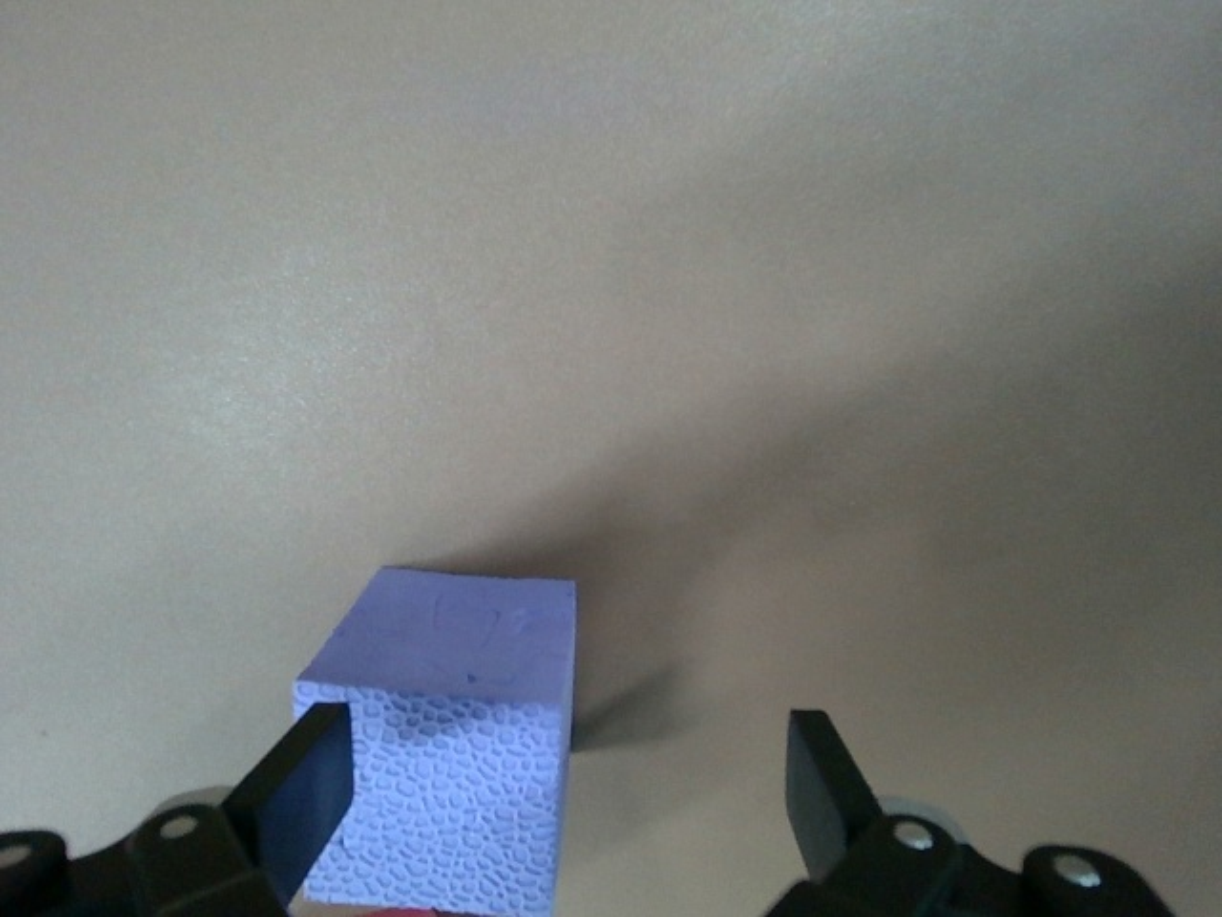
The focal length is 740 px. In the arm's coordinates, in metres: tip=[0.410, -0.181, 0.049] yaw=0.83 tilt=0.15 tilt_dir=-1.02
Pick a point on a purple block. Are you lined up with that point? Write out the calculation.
Purple block: at (443, 736)
Going straight down, the gripper lands at: (570, 746)
Gap right in the picture: about -0.027 m
Gap up in the picture: about 0.005 m
Picture right, in the arm's axes = (cos(yaw), sin(yaw)) = (cos(0.83), sin(0.83)) = (0.675, 0.738)
Picture up, in the arm's axes = (-sin(yaw), cos(yaw)) = (-0.738, 0.675)
Move = gap right * picture right + gap up * picture up = -0.027 * (0.675, 0.738) + 0.005 * (-0.738, 0.675) = (-0.022, -0.017) m
New position = tip + move = (0.410, -0.181) + (-0.022, -0.017) = (0.388, -0.198) m
Length of the move = sqrt((-0.022)^2 + (-0.017)^2) = 0.028 m
Lined up (within 0.02 m)? 0.028 >= 0.02, so no
